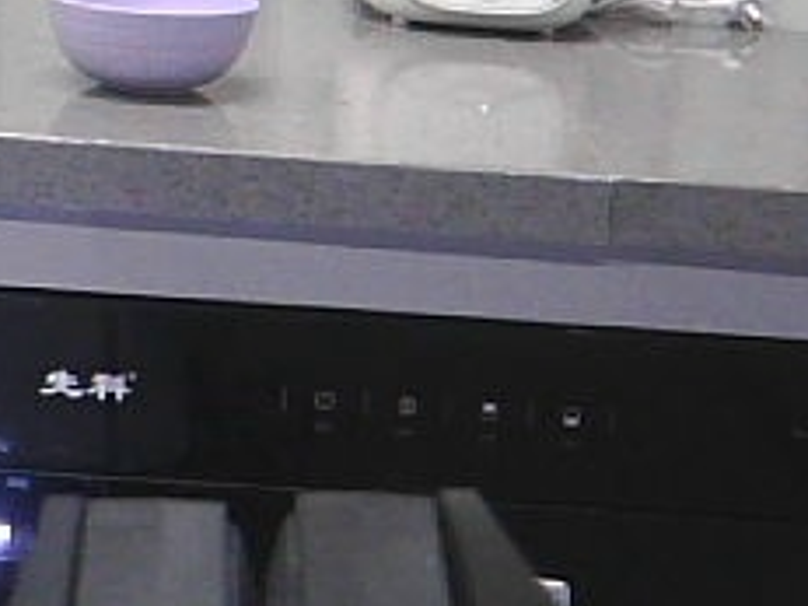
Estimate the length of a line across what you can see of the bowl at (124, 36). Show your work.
Physical size ~ 11.2 cm
Endpoints: (57, 36), (246, 36)
Apparent size = 246 - 57 = 189 px
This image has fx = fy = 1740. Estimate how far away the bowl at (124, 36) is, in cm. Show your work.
Distance from the camera = focal length * physical size / apparent size = 1740 * 11.2 / 189 = 103.1 cm
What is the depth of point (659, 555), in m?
0.999
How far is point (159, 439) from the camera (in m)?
0.979
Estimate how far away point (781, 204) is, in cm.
94.2
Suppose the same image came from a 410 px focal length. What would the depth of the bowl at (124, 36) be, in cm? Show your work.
Distance from the camera = focal length * physical size / apparent size = 410 * 11.2 / 189 = 24.3 cm
